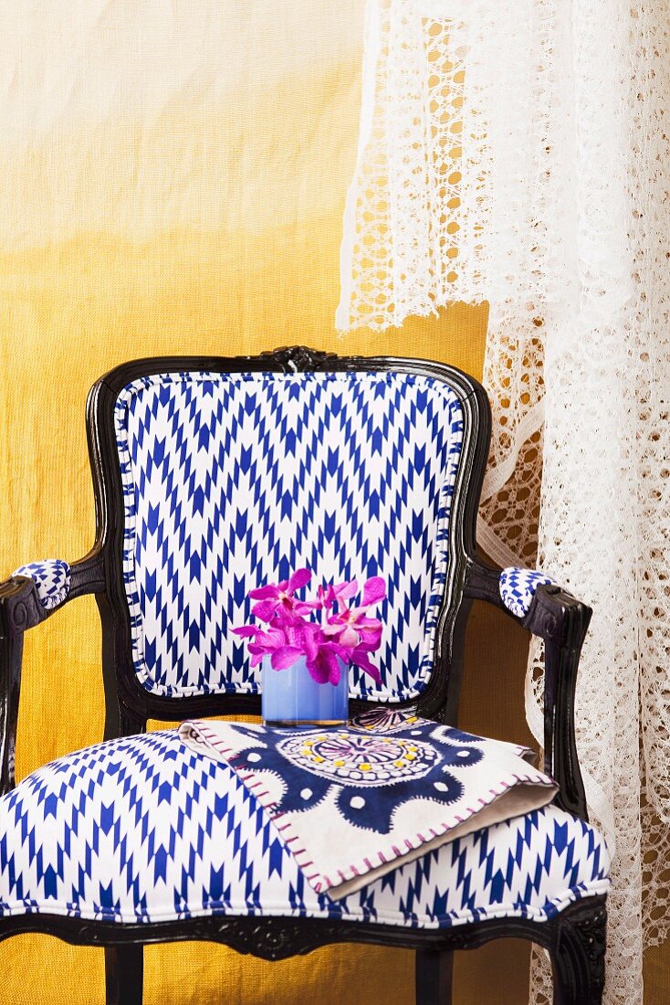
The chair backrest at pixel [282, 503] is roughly 50 cm across.
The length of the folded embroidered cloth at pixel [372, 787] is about 38 cm.
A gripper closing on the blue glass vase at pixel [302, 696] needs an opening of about 10 cm.
